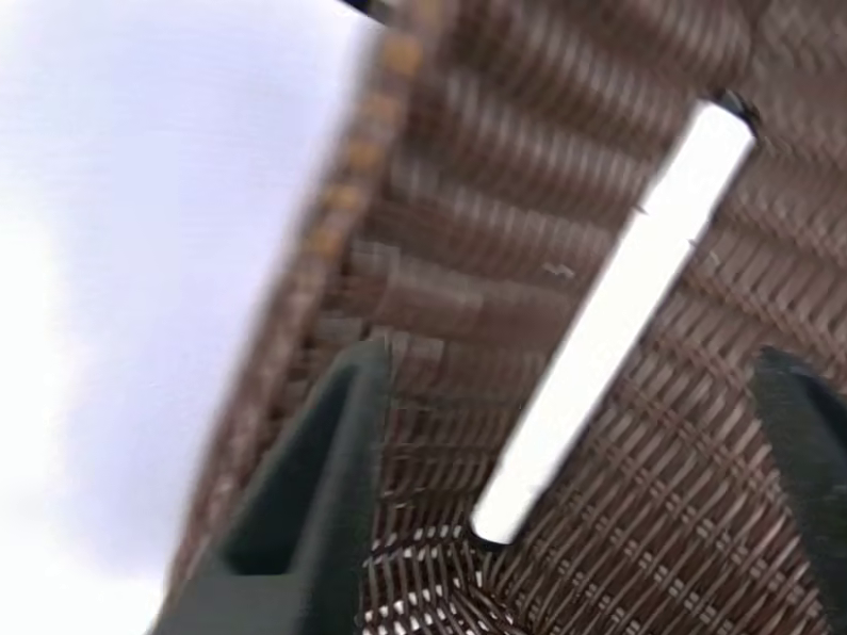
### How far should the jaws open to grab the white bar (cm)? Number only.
2.0

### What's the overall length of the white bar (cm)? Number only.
15.4

